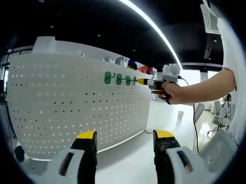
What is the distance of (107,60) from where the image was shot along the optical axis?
2775 millimetres

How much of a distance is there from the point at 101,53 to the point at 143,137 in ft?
10.018

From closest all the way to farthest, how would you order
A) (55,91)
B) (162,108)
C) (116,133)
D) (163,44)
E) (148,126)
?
(55,91) → (116,133) → (148,126) → (162,108) → (163,44)

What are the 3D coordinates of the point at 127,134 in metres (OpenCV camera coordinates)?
(0.019, 0.217, 0.394)

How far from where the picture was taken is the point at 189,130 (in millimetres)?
425

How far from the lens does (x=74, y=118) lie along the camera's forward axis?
212mm

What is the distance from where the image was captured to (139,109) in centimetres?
43.5

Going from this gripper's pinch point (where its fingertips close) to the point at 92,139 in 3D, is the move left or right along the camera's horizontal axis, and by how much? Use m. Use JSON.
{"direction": "left", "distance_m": 0.035}

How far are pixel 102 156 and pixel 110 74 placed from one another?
0.332m

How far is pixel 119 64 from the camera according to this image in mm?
2785

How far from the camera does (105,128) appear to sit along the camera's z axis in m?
0.297

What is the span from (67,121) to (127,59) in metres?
3.330

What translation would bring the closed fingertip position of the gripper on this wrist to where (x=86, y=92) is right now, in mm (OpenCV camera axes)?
(-116, -55, 110)

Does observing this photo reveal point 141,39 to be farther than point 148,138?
Yes

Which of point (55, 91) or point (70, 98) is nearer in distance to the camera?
point (55, 91)

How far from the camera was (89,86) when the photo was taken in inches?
9.52

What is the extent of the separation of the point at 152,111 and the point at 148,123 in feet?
1.368

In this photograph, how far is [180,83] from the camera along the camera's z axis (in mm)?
4338

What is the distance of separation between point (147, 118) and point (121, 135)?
0.760 ft

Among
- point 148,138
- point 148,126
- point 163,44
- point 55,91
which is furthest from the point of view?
point 163,44

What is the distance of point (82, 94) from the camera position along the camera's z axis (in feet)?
0.739

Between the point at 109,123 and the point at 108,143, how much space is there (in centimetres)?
10.6

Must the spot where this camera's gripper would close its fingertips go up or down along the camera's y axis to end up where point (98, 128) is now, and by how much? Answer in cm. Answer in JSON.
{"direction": "down", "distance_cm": 7.9}

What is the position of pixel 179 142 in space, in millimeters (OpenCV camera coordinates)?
(313, 280, 319)

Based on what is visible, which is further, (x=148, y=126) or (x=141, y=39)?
(x=141, y=39)

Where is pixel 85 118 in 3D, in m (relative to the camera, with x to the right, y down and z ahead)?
(-0.128, 0.082, 0.237)

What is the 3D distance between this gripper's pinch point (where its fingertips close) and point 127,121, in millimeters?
268
